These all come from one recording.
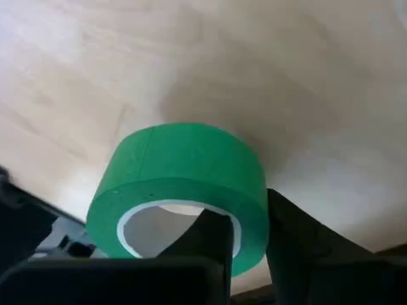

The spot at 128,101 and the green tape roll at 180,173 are 5.1 cm apart.
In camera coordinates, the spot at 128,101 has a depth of 11.3 cm.
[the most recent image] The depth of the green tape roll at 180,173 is 7.6 cm.
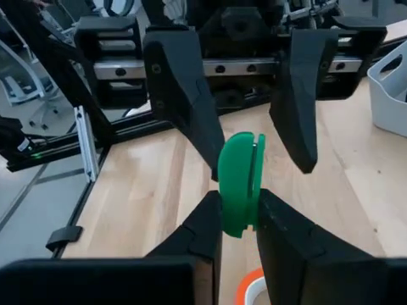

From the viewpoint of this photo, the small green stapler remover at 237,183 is 9.9 cm away.
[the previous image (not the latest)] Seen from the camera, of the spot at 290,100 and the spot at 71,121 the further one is the spot at 71,121.
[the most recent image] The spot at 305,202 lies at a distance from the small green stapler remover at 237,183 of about 27.1 cm.
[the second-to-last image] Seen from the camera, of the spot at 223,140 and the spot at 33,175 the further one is the spot at 33,175.
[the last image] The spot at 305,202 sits 33.8 cm from the camera.
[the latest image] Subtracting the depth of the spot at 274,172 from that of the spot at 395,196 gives -9.0 cm.
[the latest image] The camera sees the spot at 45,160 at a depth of 65.4 cm.
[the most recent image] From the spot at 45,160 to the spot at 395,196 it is 69.1 cm.
